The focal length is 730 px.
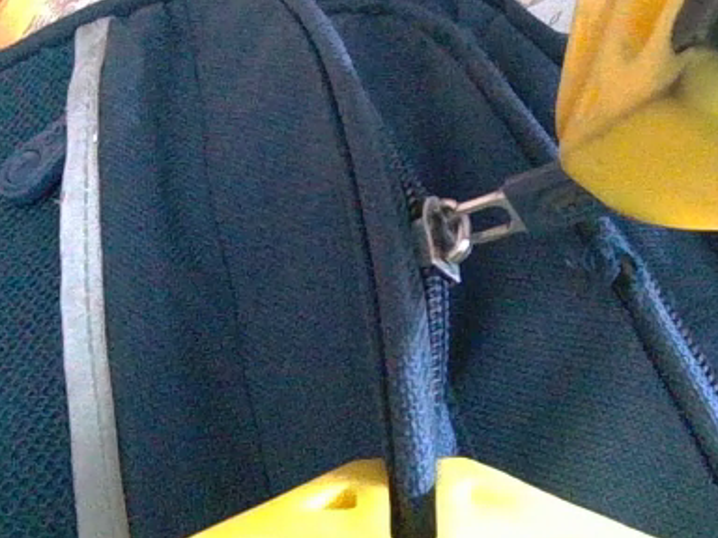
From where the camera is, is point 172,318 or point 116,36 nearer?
point 172,318

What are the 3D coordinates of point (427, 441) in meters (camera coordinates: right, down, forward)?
(0.008, 0.020, 0.087)

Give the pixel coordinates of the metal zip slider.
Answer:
[445,232]

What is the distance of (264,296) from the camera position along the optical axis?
4.86 inches

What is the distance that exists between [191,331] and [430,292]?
4.3 centimetres

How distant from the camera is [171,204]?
13.5cm

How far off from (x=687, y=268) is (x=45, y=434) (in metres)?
0.110

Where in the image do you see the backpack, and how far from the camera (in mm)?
[229,251], 129 mm

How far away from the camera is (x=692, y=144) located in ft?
0.203

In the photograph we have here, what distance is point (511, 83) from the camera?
0.147m

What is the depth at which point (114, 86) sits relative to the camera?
149 millimetres

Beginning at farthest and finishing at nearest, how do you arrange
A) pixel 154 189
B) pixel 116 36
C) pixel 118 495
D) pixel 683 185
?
pixel 116 36 > pixel 154 189 > pixel 118 495 > pixel 683 185

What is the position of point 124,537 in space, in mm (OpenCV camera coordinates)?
(-34, 39, 110)

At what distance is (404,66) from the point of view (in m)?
0.153

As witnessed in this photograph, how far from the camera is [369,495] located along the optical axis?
8.2 cm

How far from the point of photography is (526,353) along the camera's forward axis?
117mm

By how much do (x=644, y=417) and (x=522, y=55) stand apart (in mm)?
80

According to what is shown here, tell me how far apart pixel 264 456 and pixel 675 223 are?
0.069 metres

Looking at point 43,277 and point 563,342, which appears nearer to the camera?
point 563,342
